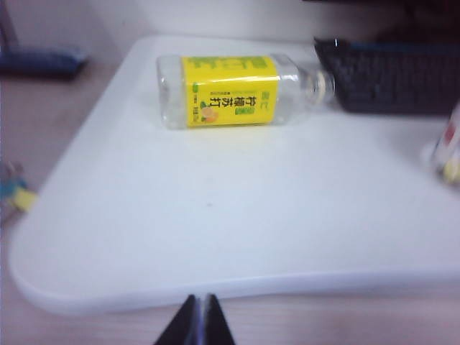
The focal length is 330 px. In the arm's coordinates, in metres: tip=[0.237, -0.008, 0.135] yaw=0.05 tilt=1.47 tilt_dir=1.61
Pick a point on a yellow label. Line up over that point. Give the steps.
Yellow label: pixel (230, 90)
Going straight down, the gripper lands: below the image
Error right in the image ≈ 0.003 m
Error up in the image ≈ 0.226 m
Image right, in the arm's axes = (cos(yaw), sin(yaw)) = (cos(0.05), sin(0.05)) = (0.999, 0.050)
Image up, in the arm's axes = (-sin(yaw), cos(yaw)) = (-0.050, 0.999)
Move = error right * image right + error up * image up = 0.003 * (0.999, 0.050) + 0.226 * (-0.050, 0.999) = (-0.008, 0.226) m
New position = tip + move = (0.237, -0.008) + (-0.008, 0.226) = (0.229, 0.218) m
Length of the move = sqrt((-0.008)^2 + 0.226^2) = 0.226 m
Lined up before the move (within 0.02 m)? 0.226 >= 0.02, so no
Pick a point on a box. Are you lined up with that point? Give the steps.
Box: pixel (448, 146)
Going straight down, the gripper lands: below the image
Error right in the image ≈ 0.193 m
Error up in the image ≈ 0.187 m
Image right, in the arm's axes = (cos(yaw), sin(yaw)) = (cos(0.05), sin(0.05)) = (0.999, 0.050)
Image up, in the arm's axes = (-sin(yaw), cos(yaw)) = (-0.050, 0.999)
Move = error right * image right + error up * image up = 0.193 * (0.999, 0.050) + 0.187 * (-0.050, 0.999) = (0.183, 0.196) m
New position = tip + move = (0.237, -0.008) + (0.183, 0.196) = (0.420, 0.188) m
Length of the move = sqrt(0.183^2 + 0.196^2) = 0.268 m
Lined up (within 0.02 m)? 0.268 >= 0.02, so no
